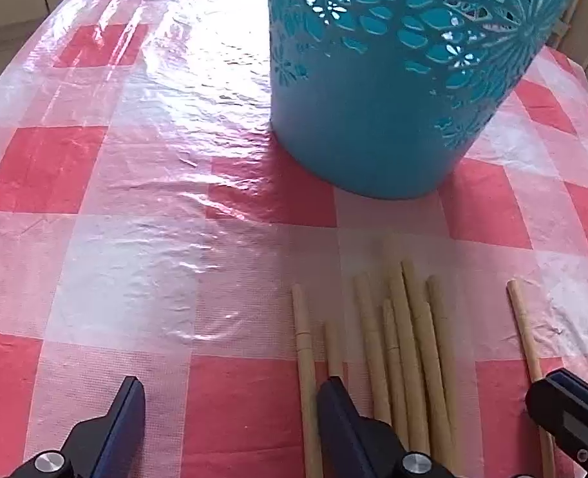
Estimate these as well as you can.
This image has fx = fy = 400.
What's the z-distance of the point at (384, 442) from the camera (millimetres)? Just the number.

87

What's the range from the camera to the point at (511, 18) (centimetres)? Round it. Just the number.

9

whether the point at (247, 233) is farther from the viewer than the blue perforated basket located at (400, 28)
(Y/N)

Y

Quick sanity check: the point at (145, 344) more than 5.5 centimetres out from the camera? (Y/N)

Y

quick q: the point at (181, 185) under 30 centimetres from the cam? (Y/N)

Y

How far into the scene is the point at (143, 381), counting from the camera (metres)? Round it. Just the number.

0.12

